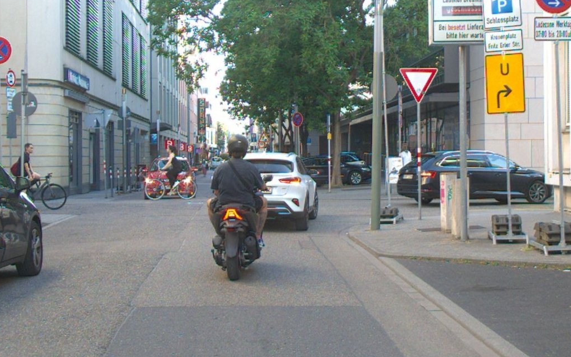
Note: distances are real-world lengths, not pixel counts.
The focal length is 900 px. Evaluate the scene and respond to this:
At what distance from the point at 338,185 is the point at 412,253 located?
26352 millimetres

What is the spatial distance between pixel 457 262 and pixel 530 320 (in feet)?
13.5

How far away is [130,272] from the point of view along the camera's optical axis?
1150 cm

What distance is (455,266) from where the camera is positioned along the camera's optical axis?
39.5ft

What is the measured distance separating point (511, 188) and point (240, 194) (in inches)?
634

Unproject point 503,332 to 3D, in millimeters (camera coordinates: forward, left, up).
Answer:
(7837, -1888, -1268)

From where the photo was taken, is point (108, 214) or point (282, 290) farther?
point (108, 214)

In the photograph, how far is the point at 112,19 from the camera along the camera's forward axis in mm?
49168

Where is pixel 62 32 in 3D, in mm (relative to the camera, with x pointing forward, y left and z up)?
(34461, 8597, 5368)

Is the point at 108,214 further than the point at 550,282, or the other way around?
the point at 108,214

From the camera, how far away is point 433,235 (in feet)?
51.9

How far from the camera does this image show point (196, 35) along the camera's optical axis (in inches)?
1452

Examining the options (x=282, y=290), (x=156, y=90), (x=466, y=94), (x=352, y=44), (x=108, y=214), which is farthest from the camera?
(x=156, y=90)

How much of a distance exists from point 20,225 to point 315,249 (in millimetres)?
5511

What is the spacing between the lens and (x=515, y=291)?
989 centimetres

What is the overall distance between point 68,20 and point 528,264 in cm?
2819

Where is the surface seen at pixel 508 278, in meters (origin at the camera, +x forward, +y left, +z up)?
(10.87, -2.69, -1.15)

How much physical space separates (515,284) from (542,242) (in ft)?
8.65

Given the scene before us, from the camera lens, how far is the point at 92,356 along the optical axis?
703 centimetres

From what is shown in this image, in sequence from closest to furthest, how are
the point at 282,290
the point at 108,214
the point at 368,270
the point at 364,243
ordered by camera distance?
1. the point at 282,290
2. the point at 368,270
3. the point at 364,243
4. the point at 108,214

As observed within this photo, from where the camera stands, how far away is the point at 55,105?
34.0m

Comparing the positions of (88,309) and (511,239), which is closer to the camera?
(88,309)

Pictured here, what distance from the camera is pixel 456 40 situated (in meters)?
14.1
